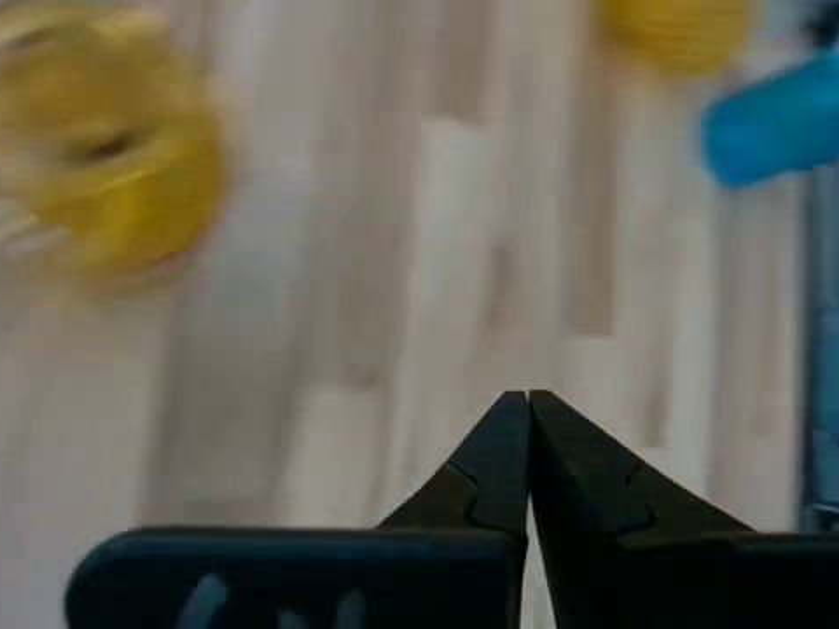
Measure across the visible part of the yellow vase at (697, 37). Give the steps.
Physical size ≈ 7.8 cm
Endpoints: (616, 37), (745, 37)
Size in the image = 745 − 616 = 129 px
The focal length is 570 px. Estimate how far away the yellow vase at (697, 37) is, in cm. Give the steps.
Distance = focal length × physical size / size in the image = 570 × 7.8 / 129 = 34.5 cm
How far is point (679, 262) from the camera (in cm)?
37.3
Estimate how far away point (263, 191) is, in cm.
25.3
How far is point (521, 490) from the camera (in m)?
0.067
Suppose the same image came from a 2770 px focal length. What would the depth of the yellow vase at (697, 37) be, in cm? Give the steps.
Distance = focal length × physical size / size in the image = 2770 × 7.8 / 129 = 167.5 cm
